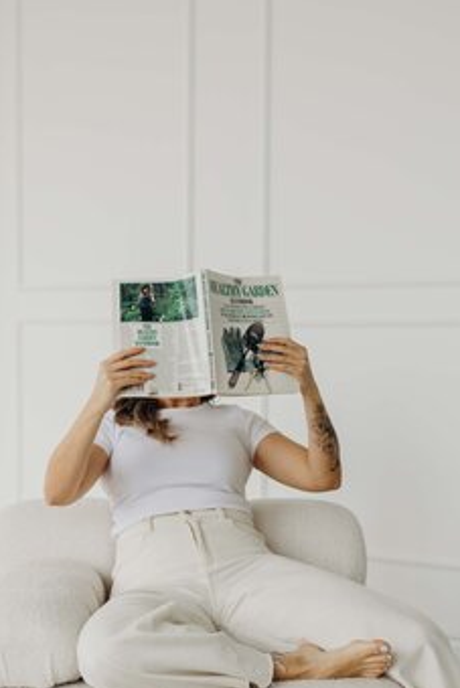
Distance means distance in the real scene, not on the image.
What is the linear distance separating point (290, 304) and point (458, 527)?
0.85 meters

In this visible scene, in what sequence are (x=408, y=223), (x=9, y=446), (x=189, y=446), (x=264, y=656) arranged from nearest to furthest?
(x=264, y=656), (x=189, y=446), (x=408, y=223), (x=9, y=446)

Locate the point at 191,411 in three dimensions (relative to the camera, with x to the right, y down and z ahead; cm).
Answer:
(-9, 15, 253)

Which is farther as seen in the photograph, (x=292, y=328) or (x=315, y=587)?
(x=292, y=328)

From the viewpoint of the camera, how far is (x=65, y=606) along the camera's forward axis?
6.74ft

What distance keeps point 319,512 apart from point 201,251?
1.45 m

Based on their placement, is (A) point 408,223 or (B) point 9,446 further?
(B) point 9,446

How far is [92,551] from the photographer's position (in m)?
2.41

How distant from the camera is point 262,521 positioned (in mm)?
2452

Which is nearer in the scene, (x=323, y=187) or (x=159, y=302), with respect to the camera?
(x=159, y=302)

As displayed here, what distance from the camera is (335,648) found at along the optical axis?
2039 millimetres

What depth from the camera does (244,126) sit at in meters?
3.63

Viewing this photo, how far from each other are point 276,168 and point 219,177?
0.71 feet

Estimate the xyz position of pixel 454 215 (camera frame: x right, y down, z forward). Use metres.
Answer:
(0.64, -0.36, 3.21)

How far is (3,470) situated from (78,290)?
0.73 metres

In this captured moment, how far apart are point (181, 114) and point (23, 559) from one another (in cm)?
185

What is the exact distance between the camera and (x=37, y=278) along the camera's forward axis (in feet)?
13.5

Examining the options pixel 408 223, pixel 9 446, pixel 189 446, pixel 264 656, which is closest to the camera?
pixel 264 656

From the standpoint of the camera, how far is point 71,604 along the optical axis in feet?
6.82

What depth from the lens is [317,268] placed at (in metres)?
3.46

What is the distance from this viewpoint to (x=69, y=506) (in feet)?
8.11

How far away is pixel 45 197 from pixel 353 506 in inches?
63.0

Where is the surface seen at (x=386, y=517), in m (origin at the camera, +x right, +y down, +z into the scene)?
(0.46, 0.51, 3.35)
